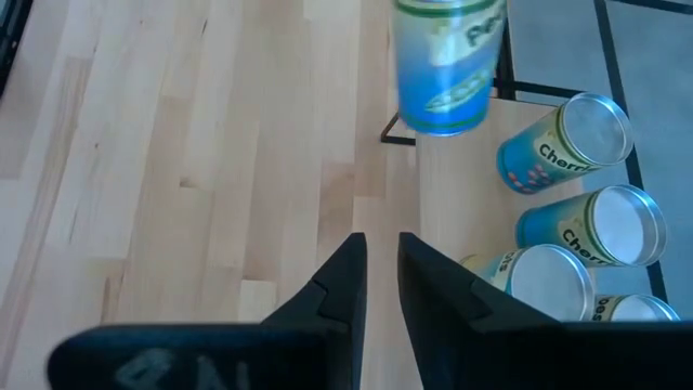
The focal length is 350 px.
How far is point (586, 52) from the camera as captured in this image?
5.783ft

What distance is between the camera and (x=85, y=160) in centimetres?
45.4

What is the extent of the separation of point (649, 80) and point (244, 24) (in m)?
2.137

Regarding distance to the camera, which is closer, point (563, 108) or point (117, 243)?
point (563, 108)

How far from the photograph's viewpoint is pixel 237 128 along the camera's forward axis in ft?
1.641

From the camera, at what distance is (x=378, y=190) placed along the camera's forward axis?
0.513 metres

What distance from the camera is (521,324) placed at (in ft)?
0.186

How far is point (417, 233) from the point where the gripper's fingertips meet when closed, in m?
0.259

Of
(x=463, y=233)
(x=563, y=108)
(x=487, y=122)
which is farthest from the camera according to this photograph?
(x=487, y=122)

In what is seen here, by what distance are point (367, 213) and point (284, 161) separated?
0.139m

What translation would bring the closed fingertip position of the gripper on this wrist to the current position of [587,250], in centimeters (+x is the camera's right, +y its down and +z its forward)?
(19.0, 2.8, 18.1)

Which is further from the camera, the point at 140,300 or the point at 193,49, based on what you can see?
the point at 193,49

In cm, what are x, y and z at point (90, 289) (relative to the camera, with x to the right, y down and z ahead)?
(-30.6, 11.4, 41.8)

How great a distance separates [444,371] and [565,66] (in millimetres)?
2064

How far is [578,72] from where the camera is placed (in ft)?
5.647

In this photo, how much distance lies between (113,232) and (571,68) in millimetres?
2008

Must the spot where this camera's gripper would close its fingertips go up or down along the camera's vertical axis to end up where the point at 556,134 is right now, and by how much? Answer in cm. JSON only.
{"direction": "up", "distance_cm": 7.1}

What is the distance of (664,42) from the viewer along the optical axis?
187.4 cm

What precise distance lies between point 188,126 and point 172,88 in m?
0.064

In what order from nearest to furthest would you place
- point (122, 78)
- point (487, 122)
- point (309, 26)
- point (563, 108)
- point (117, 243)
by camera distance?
point (563, 108) < point (487, 122) < point (117, 243) < point (122, 78) < point (309, 26)

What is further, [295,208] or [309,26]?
[309,26]

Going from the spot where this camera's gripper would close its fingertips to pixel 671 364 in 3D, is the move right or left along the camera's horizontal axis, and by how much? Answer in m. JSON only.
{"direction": "right", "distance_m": 0.022}

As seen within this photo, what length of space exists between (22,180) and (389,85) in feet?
1.686

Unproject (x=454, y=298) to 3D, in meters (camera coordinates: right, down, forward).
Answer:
(0.020, 0.019, 0.066)

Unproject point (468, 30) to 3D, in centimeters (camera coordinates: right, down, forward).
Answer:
(6.7, -9.0, 19.3)

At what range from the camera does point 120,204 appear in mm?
448

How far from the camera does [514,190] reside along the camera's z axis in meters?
0.383
